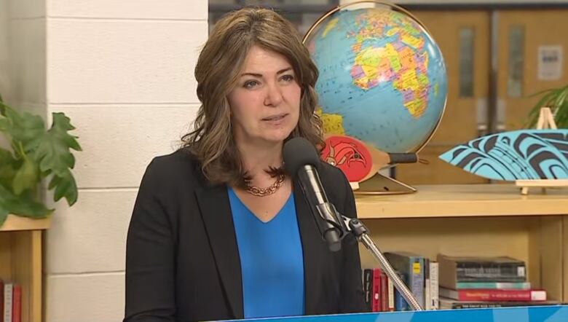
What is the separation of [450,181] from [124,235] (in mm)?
7087

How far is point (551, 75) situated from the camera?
12.1 m

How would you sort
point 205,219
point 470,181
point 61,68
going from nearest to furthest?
point 205,219
point 61,68
point 470,181

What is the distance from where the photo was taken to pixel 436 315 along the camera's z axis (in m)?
2.29

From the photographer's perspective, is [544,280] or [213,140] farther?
[544,280]

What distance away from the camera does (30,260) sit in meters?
4.24

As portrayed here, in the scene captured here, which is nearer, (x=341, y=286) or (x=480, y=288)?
(x=341, y=286)

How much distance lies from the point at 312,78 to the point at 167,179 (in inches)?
11.9

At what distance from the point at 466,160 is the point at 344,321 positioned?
225cm

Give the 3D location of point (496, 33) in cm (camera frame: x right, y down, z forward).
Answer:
(129, -77, 1176)

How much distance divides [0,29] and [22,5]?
0.26m

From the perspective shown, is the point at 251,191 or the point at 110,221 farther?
the point at 110,221

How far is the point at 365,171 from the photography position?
433cm

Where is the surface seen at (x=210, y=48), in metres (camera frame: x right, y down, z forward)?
(-0.13, -0.19, 3.29)

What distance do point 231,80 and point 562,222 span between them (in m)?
1.48

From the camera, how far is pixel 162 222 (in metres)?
3.22

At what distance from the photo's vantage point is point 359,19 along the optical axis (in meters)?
4.51

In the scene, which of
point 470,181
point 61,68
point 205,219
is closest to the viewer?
point 205,219

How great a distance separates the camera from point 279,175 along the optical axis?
134 inches

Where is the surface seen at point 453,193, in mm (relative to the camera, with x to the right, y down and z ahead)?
(407, 78, 4660)

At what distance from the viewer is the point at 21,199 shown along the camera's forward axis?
4180 mm

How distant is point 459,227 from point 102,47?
101cm

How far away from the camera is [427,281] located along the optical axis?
14.8 feet
